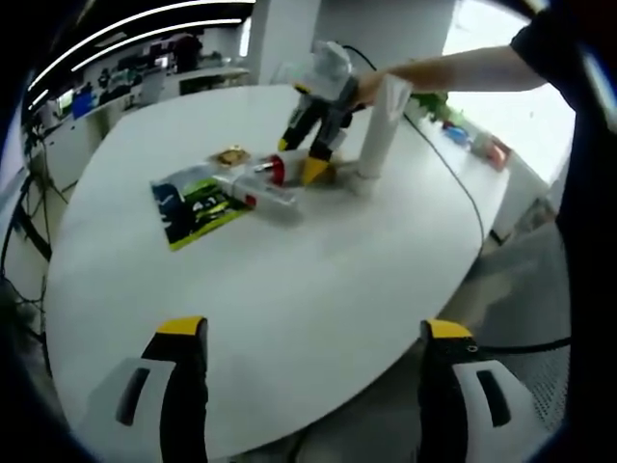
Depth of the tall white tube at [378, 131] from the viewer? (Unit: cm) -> About 23.8 cm.
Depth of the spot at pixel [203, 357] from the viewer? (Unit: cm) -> About 7.3 cm.
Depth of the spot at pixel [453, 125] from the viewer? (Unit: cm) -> About 99.2 cm.
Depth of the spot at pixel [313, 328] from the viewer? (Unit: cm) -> About 17.2 cm.
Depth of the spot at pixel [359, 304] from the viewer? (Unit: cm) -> About 19.5 cm.
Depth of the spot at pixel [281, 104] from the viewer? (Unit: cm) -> About 61.8 cm.
